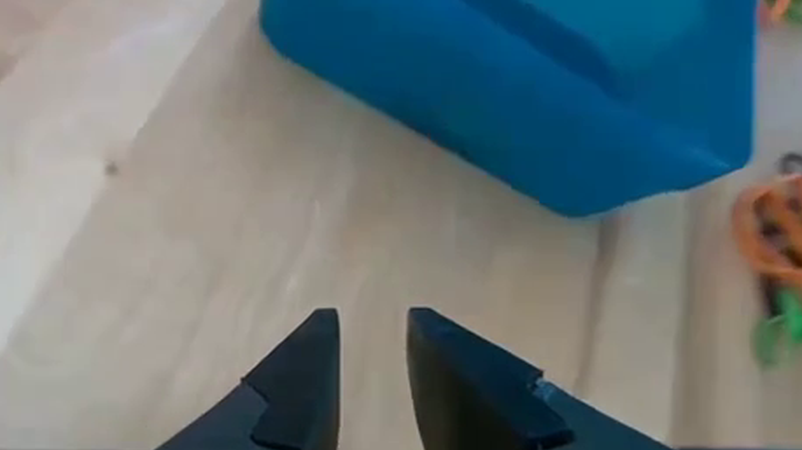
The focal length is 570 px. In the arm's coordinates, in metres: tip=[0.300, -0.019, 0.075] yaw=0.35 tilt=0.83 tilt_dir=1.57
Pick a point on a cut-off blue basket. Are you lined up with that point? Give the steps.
Cut-off blue basket: at (608, 30)
Where the gripper would land if lowered vertically: (265, 402)
Offset right in the image: about 0.162 m
Offset up in the image: about 0.184 m
Image right, in the arm's axes = (cos(yaw), sin(yaw)) = (cos(0.35), sin(0.35)) = (0.939, 0.343)
Image up, in the arm's axes = (-sin(yaw), cos(yaw)) = (-0.343, 0.939)
Move = offset right * image right + offset up * image up = 0.162 * (0.939, 0.343) + 0.184 * (-0.343, 0.939) = (0.089, 0.228) m
New position = tip + move = (0.300, -0.019) + (0.089, 0.228) = (0.389, 0.209) m
Length of the move = sqrt(0.089^2 + 0.228^2) = 0.245 m
Lined up (within 0.02 m)? 0.245 >= 0.02, so no
